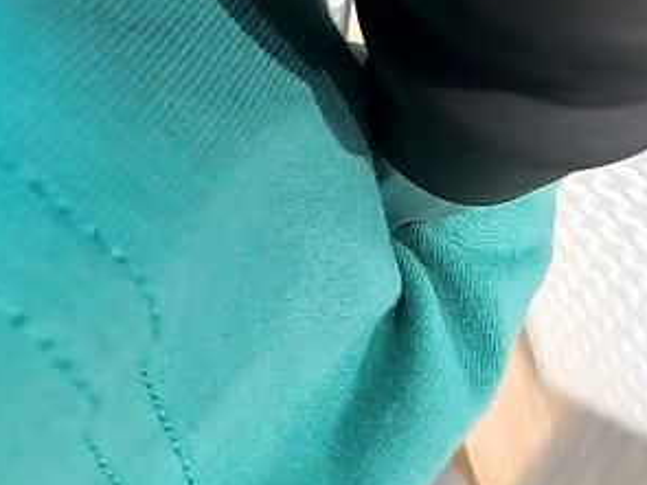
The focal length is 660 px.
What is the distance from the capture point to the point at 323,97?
7.5 cm

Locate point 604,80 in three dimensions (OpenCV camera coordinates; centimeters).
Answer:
(2.8, -1.7, 7.0)

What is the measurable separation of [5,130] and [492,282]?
0.241 ft

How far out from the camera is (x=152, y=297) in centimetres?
6.8

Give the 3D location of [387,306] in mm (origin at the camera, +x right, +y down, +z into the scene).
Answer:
(8, 8, 90)

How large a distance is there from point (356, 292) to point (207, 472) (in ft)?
0.09

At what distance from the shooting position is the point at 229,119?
0.224 feet

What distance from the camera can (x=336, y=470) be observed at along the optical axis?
0.09 metres

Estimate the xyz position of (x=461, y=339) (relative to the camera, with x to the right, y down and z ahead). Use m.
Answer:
(0.021, 0.015, 0.104)

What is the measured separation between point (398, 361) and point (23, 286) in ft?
0.18

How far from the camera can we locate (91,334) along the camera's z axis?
0.209ft

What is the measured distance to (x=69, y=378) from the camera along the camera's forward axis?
0.06m

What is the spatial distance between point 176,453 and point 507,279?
0.189 feet

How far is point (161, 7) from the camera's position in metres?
0.07

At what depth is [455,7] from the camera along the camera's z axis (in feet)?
0.22

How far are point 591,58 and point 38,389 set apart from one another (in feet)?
0.21

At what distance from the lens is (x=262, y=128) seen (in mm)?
71

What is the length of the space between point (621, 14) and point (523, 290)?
0.05 metres
